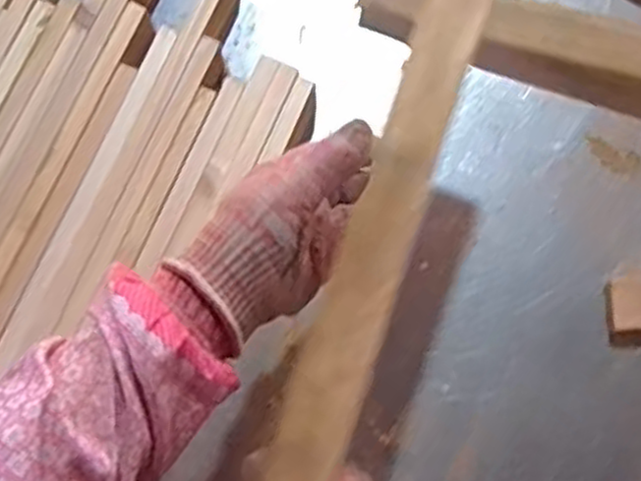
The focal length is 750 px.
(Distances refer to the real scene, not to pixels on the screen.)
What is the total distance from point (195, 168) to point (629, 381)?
1.222 feet

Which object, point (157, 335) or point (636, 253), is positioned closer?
point (157, 335)

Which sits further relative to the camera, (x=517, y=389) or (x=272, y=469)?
(x=517, y=389)

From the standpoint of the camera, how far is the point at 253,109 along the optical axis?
0.599 metres

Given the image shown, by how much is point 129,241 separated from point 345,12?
10.92 inches

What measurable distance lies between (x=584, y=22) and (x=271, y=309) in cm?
36.2

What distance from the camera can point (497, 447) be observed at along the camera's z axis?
56.1 centimetres

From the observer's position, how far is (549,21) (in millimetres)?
598

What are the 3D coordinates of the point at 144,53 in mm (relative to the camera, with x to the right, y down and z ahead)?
(-143, -152, 613)

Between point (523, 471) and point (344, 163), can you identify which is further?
point (523, 471)

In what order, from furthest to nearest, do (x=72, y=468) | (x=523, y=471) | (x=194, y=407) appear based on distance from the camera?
(x=523, y=471) > (x=194, y=407) > (x=72, y=468)

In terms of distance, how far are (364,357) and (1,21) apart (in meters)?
0.431

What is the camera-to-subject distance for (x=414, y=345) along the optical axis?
0.586 m

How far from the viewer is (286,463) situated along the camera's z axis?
41.8 centimetres

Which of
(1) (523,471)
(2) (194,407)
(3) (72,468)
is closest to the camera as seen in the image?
(3) (72,468)

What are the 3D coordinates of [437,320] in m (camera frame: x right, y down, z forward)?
(0.093, 0.063, 0.591)

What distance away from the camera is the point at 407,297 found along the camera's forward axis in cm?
59.6

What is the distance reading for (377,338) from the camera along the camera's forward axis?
425 millimetres

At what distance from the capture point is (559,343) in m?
0.578

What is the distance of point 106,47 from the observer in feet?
2.003

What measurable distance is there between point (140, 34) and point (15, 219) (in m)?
0.177

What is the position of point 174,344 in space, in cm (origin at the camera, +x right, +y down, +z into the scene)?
(-7.4, 5.3, 38.5)

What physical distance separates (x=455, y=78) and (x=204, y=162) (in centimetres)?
22.5
